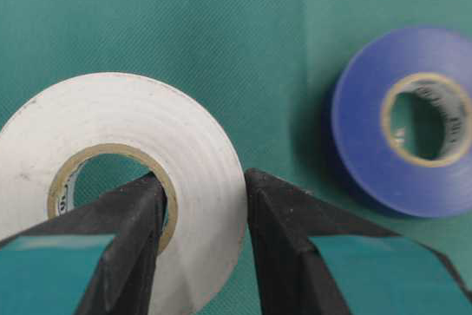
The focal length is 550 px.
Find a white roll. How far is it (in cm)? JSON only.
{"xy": [88, 115], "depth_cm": 13.3}
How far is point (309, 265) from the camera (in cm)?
9.0
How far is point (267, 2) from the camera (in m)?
0.235
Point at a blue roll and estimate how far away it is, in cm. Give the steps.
Pixel: (426, 62)
Edges: (401, 29), (401, 212)
Span in pixels = 212 - 29 = 183 px
Physical span ≈ 7.0 cm
Distance from the camera = focal length · physical span / span in pixels = 550 · 7.0 / 183 = 21.0 cm
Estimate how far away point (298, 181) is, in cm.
22.2
